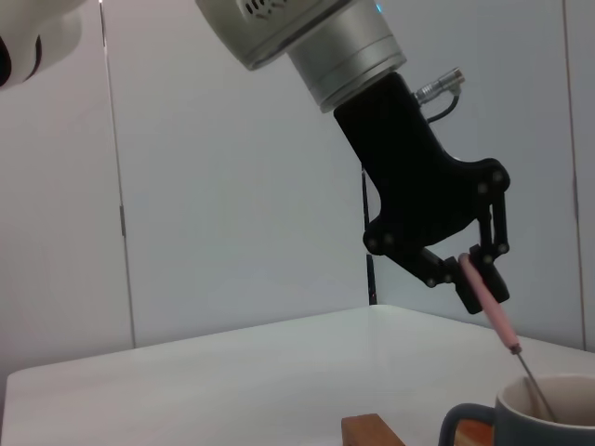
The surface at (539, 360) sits 61.6 cm from the camera.
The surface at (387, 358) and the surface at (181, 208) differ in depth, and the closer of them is the surface at (387, 358).
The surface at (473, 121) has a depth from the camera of 77.6 cm.
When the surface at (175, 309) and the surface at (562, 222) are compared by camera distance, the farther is the surface at (175, 309).
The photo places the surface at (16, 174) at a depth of 77.5 cm.
